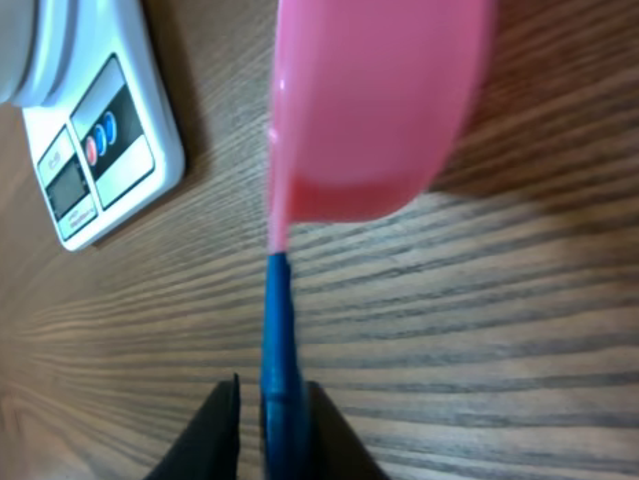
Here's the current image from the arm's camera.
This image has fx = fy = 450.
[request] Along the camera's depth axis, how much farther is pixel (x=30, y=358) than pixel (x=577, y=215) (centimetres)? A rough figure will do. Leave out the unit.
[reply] 35
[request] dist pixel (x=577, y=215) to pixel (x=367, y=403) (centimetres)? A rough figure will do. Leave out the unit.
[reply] 9
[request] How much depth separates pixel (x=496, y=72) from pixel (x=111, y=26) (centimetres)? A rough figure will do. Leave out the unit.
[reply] 7
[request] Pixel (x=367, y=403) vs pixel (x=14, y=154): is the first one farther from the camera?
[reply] No
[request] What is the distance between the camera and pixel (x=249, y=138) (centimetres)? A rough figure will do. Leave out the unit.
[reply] 17
